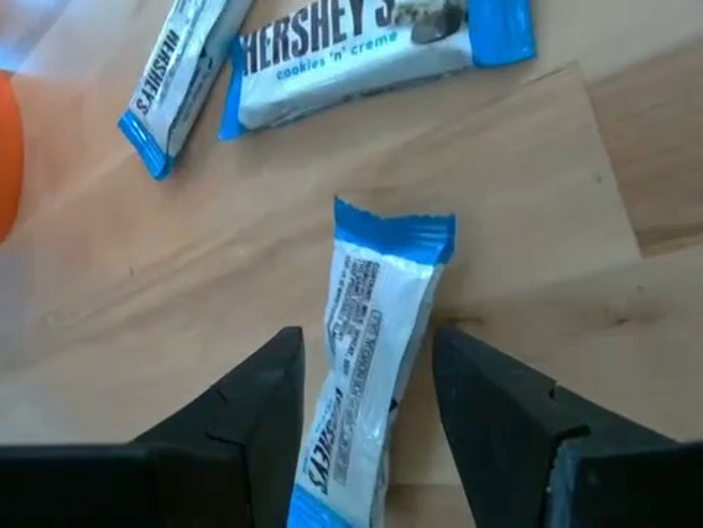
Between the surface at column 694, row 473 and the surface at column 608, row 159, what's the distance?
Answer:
That's roughly 7.6 centimetres.
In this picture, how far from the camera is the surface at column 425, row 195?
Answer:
The depth is 12.4 centimetres.
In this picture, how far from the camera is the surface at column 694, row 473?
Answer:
I'd say 4.0 centimetres.
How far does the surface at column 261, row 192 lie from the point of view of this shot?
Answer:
I'd estimate 15.6 centimetres.
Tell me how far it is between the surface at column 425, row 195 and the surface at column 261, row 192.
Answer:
Around 5.9 centimetres, point to point.
